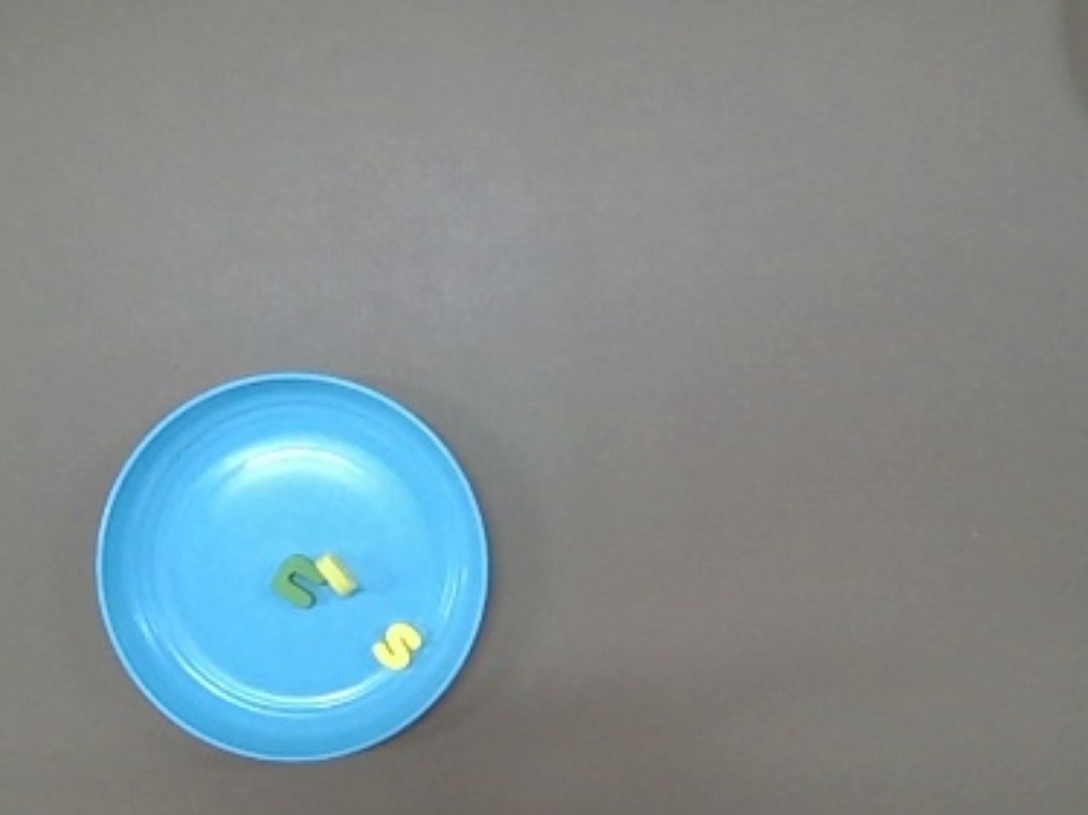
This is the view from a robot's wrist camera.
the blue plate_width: 0.195 meters
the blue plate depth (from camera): 0.585 meters
